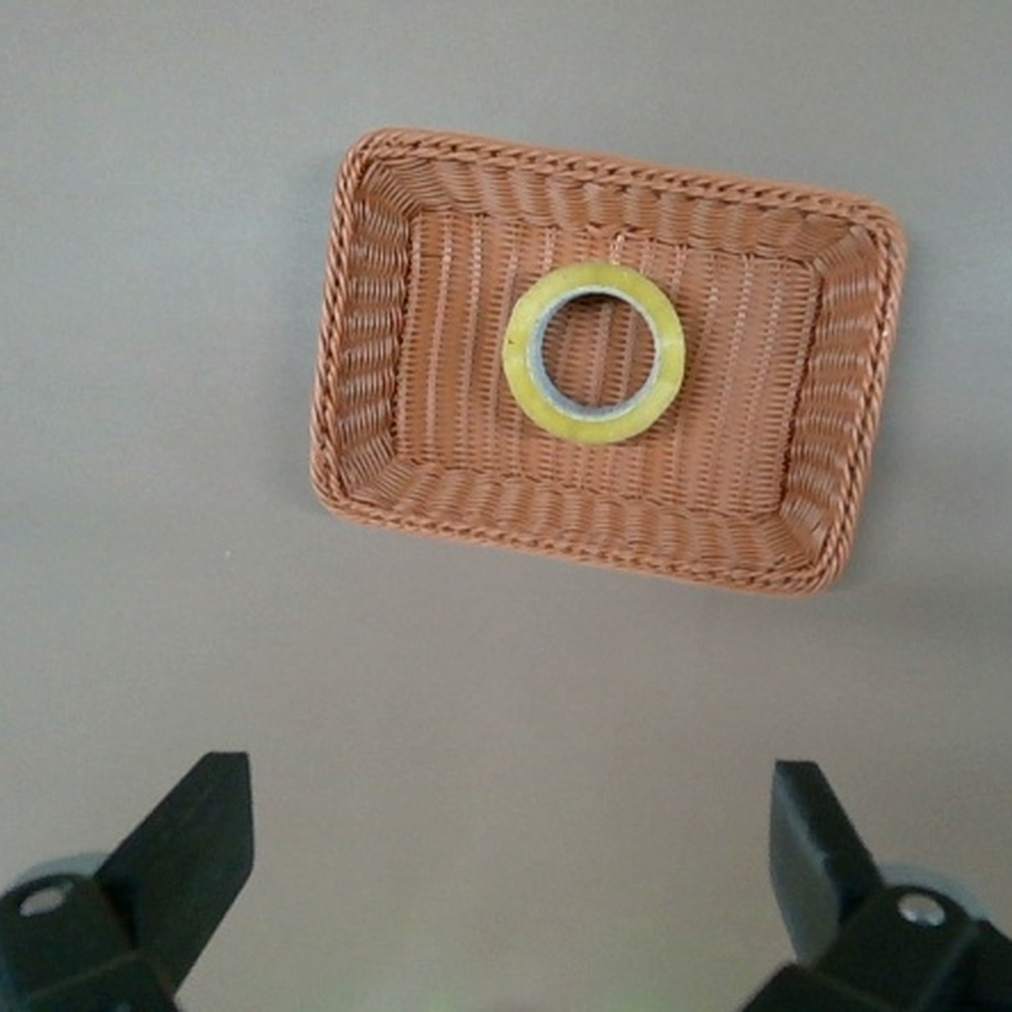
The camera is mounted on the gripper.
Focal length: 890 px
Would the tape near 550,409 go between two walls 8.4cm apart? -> No
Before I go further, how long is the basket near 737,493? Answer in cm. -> My estimate is 34.0cm.
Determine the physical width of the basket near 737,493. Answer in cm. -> Approximately 24.1cm.
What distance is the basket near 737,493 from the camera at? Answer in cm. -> Estimated at 59.8cm.
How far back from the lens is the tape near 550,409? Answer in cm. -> The tape near 550,409 sits about 55.9cm away.
